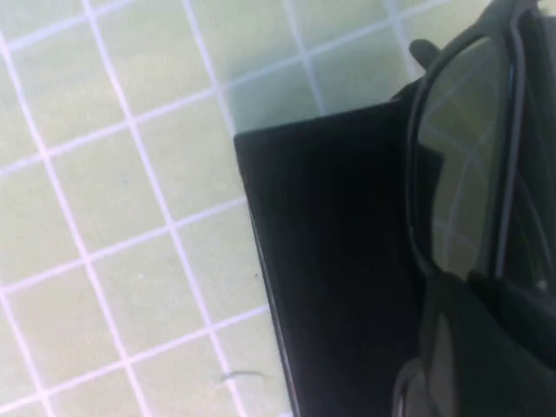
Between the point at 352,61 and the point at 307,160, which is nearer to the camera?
the point at 307,160

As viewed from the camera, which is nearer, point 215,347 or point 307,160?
point 307,160

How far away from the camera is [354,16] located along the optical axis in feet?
0.765

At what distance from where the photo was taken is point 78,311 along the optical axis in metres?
0.239

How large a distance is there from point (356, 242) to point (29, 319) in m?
0.154

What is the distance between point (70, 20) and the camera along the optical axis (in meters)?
0.234

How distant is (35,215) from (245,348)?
4.38 inches

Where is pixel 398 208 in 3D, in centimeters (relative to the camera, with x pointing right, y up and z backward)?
(4.1, 0.4, -17.8)

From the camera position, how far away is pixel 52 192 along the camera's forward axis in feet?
0.776

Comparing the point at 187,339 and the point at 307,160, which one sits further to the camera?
the point at 187,339

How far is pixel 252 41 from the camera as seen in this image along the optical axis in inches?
9.24

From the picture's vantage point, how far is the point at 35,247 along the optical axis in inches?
9.35

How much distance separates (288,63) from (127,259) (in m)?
0.113

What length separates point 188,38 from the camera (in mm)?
235

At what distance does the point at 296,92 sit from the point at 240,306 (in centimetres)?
9.9

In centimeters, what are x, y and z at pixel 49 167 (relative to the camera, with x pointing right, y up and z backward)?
(-10.1, 2.3, -23.6)

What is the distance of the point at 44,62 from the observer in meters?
0.235

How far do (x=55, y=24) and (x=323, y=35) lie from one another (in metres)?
0.118

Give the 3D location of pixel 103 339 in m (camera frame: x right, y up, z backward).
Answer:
(-0.078, -0.054, -0.239)

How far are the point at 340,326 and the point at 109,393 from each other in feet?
0.386

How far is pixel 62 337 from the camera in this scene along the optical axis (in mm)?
239
